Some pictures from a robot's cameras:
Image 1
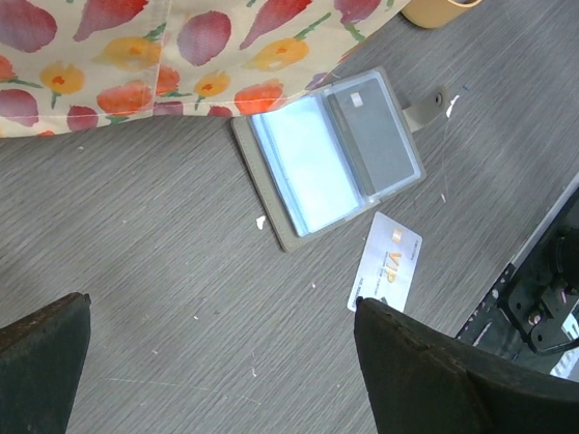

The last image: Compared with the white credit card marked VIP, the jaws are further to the left in the image.
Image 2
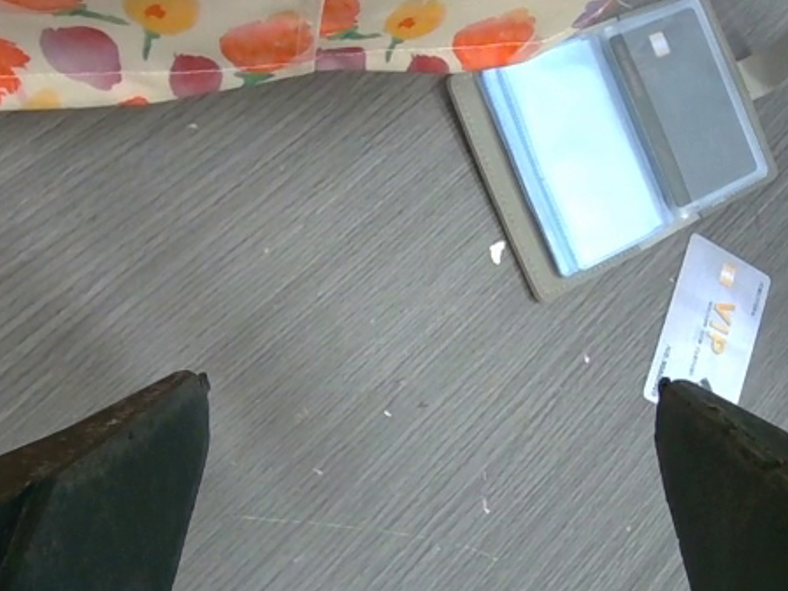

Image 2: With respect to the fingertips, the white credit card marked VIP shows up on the right side of the frame.
